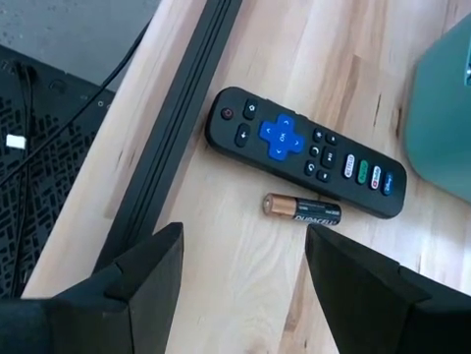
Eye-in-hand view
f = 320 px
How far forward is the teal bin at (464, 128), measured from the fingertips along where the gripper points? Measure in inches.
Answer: roughly 3.4in
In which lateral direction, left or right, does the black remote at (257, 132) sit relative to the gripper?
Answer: right
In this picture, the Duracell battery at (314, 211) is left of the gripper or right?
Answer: right
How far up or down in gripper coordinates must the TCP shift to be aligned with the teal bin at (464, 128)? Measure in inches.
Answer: up: 0.8in
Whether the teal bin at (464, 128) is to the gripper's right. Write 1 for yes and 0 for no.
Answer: 1
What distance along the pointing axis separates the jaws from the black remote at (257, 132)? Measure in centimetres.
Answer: roughly 8.3cm
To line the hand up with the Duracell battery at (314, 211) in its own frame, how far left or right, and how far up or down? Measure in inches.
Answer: right: 1.9in, down: 1.1in
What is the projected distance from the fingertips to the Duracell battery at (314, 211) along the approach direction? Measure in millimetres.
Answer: roughly 77mm
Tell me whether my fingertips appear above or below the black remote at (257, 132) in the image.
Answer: below
